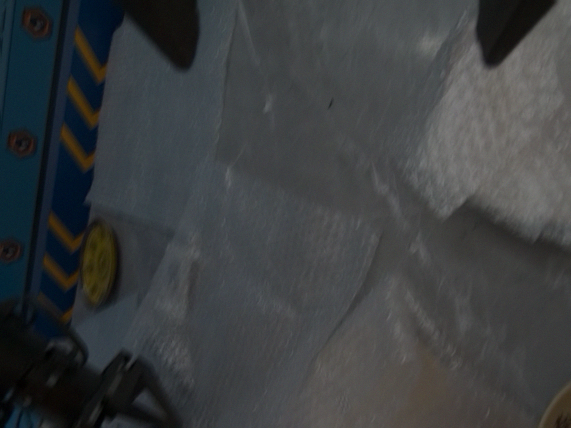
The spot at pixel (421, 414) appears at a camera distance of 10.0 inches.
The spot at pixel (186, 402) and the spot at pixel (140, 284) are 9.4 inches apart.
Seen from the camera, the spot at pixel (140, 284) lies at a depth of 26.1 inches.
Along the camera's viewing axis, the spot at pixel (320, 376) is 12.8 inches out.
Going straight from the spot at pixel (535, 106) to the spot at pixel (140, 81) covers 24.7 inches.
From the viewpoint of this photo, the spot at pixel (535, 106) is 9.4 inches away.
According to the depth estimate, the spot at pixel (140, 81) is 28.2 inches from the camera.
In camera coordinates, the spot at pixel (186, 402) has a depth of 18.9 inches.
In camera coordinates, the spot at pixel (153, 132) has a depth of 26.2 inches.
